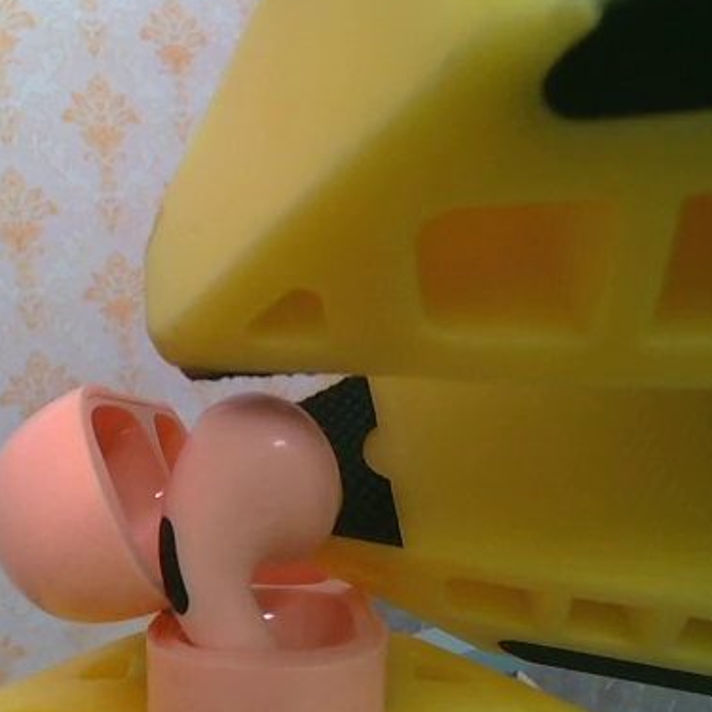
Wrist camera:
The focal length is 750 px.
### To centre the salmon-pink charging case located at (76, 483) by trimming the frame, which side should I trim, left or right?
Right

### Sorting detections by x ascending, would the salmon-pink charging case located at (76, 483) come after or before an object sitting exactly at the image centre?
Before

